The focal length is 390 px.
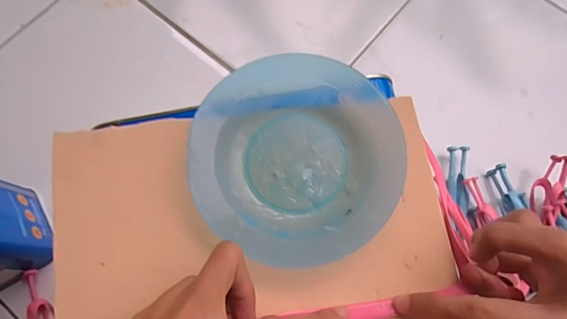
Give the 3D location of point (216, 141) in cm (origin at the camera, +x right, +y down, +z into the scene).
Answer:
(-4.2, -1.1, 24.8)

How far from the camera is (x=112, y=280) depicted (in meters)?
0.239

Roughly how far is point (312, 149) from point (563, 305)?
158 mm

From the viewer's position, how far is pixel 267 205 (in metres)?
0.249

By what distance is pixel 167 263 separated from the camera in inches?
9.68

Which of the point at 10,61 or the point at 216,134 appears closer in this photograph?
the point at 216,134

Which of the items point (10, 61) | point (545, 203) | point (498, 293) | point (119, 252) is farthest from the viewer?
point (10, 61)

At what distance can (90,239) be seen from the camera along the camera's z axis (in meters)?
0.242

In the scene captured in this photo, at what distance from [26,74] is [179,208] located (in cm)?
46.3

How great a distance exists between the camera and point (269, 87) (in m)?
0.257

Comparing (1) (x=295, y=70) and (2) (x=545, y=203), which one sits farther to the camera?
(2) (x=545, y=203)

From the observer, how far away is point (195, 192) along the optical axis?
9.14 inches

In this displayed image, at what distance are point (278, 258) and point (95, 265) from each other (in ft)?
0.366

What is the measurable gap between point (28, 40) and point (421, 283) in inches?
23.77

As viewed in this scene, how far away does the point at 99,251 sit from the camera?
24.3 centimetres

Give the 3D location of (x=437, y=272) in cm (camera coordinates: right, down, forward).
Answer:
(9.4, 6.9, 23.8)

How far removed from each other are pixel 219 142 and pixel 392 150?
0.355ft

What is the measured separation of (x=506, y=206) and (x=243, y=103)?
38.6 centimetres

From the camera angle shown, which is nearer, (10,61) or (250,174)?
(250,174)

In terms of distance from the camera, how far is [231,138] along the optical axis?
253mm

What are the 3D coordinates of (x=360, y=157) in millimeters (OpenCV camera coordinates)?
(50, -1, 254)

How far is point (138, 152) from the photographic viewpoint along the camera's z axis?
0.266m

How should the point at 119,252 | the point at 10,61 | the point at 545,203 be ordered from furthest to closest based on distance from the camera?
the point at 10,61
the point at 545,203
the point at 119,252
